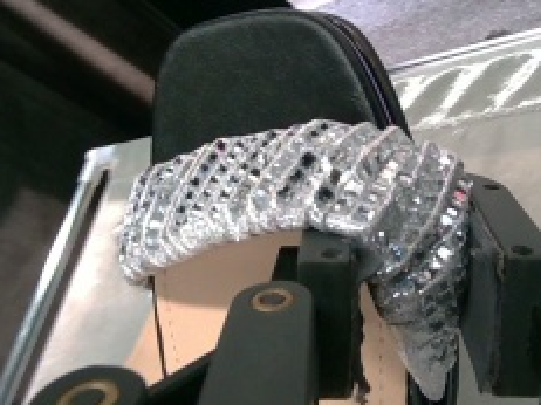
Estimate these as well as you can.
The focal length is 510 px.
Query: Which one is farther, camera-wise: the spot at pixel [368, 242] or the spot at pixel [382, 5]?
Result: The spot at pixel [382, 5]
Query: Which one is farther, camera-wise: the spot at pixel [429, 349] or the spot at pixel [521, 19]?
Result: The spot at pixel [521, 19]
Query: Is the spot at pixel [22, 43] at less than 300 centimetres from the camera? Write 1 for yes and 0 for no.
Result: 1
Query: what's the real distance the spot at pixel [418, 47] to the spot at pixel [471, 26]
A rough figure will do.
Result: Approximately 15 centimetres
